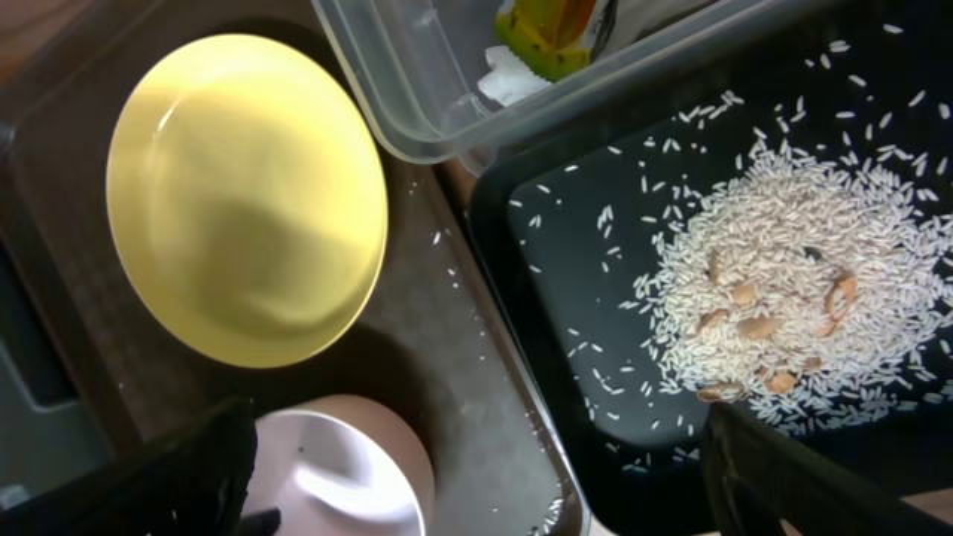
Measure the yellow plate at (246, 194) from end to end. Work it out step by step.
Real span ≈ 18.8 cm
Endpoints: (247, 36), (247, 367)
Span in the image = 367 − 36 = 331 px
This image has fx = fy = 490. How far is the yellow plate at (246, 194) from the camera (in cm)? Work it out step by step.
Distance = focal length × real span ÷ span in the image = 490 × 18.8 ÷ 331 = 27.8 cm
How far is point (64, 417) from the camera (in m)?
0.332
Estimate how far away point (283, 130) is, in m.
0.274
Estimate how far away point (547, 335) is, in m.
0.254
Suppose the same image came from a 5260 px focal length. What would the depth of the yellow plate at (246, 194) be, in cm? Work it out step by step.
Distance = focal length × real span ÷ span in the image = 5260 × 18.8 ÷ 331 = 298.8 cm
